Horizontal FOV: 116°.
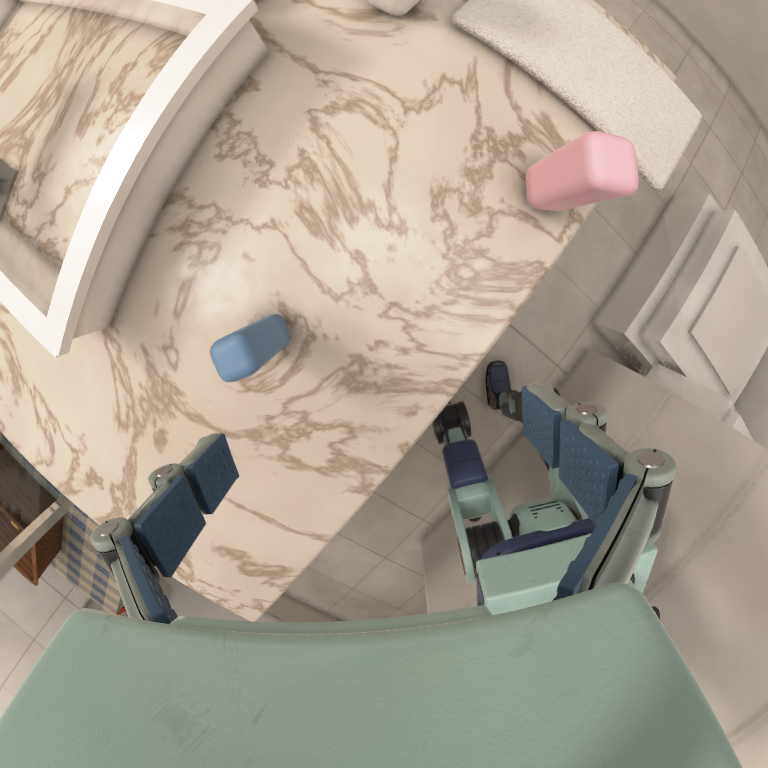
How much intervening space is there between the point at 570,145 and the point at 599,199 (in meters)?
0.069

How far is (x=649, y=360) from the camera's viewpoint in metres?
1.151

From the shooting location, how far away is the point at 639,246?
125.5 cm

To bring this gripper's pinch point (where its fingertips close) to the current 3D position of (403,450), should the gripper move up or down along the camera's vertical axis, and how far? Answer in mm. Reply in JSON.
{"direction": "down", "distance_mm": 82}

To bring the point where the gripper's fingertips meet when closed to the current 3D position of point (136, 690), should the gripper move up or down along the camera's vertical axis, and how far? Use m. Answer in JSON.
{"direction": "down", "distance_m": 0.016}

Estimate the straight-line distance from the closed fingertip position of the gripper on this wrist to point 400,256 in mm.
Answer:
388

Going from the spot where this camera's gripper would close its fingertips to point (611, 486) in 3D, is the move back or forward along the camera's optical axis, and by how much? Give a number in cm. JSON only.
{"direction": "back", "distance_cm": 7.6}

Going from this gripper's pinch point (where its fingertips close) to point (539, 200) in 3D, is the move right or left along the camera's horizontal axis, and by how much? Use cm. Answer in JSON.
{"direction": "right", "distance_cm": 20.7}

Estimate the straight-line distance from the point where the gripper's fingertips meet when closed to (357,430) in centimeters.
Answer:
41.8

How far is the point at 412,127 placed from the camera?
0.442m

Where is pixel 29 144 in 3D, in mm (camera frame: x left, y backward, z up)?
(714, -409, 483)

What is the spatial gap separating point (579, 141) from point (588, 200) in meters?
0.081

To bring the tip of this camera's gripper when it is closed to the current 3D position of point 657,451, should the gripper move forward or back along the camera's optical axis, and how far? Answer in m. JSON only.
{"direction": "back", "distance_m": 0.080}

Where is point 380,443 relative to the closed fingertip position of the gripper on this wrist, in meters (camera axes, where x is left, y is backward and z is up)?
(0.000, -0.420, -0.070)

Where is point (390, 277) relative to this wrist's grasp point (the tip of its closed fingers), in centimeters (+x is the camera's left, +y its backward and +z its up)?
(-1.5, -34.2, 17.1)

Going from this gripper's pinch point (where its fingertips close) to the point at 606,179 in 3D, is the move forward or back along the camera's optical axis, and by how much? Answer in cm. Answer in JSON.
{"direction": "forward", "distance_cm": 11.5}

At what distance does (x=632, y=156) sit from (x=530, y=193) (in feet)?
0.586

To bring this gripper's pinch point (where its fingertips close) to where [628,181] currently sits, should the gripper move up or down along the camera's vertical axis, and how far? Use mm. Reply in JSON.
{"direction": "up", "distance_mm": 223}

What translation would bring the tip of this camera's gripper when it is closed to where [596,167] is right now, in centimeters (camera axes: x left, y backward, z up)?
(-20.9, -11.3, 23.0)

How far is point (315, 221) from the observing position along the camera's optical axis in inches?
19.14
